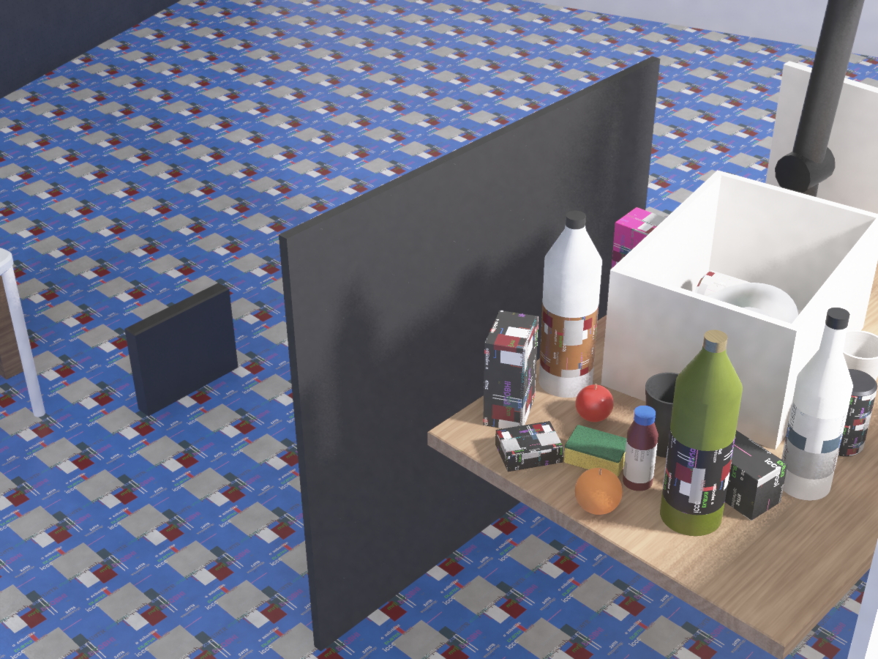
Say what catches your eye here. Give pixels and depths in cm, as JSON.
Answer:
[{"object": "sponge", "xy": [595, 449], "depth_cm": 191.7}, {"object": "box", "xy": [529, 446], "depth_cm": 193.2}]

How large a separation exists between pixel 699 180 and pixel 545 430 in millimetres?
2470

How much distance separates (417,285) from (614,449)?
583 mm

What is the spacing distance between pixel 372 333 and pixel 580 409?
0.466m

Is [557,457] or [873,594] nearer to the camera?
[873,594]

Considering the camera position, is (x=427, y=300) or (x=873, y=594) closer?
(x=873, y=594)

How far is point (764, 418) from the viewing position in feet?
6.406

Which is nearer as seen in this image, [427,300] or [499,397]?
[499,397]

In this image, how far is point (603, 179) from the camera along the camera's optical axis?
2670 millimetres

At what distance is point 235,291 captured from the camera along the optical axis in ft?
12.135

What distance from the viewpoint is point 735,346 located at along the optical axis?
1919 millimetres

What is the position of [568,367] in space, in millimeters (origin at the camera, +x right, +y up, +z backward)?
(205, -61, -2047)

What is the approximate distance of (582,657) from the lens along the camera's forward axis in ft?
8.427

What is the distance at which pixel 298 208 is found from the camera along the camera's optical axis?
4102 mm

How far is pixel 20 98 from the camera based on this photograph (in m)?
4.814

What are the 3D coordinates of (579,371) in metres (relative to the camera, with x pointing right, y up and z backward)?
(0.225, -0.067, -2.055)

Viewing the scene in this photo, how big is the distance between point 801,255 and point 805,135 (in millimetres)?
234

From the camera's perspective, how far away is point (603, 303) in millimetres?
2870
